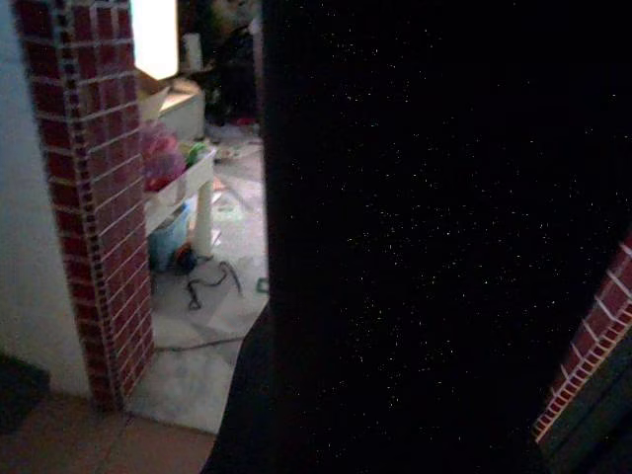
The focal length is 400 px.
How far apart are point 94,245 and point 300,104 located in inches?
27.49

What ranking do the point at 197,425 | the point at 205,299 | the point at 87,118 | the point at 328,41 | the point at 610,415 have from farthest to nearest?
the point at 205,299, the point at 197,425, the point at 610,415, the point at 87,118, the point at 328,41

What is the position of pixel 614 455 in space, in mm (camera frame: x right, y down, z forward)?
(520, 390, 698)

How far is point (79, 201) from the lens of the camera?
0.608 metres

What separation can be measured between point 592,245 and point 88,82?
64.5 centimetres

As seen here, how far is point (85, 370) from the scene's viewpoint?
833 mm

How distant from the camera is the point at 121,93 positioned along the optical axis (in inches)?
25.25

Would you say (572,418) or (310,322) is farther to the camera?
(572,418)

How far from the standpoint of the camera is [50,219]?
646 millimetres

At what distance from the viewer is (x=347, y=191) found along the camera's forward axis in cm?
6.5

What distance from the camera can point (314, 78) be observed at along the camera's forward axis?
0.202 feet

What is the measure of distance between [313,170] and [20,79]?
0.631 meters

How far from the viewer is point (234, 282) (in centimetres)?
130.6

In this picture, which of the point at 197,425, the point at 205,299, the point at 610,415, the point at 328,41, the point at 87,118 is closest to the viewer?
the point at 328,41

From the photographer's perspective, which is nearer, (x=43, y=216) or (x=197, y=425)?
(x=43, y=216)

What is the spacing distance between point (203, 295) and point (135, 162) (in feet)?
1.962

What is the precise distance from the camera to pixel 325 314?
0.071m

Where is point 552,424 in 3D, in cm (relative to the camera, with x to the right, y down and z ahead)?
(42.6, 34.6, 71.5)

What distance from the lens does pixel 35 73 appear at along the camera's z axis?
51.6cm

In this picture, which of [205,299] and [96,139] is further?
[205,299]

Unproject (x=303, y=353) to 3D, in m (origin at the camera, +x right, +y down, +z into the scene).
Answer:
(-0.002, 0.022, 0.072)

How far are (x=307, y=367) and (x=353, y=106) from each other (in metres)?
0.046

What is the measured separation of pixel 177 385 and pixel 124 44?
2.439 feet
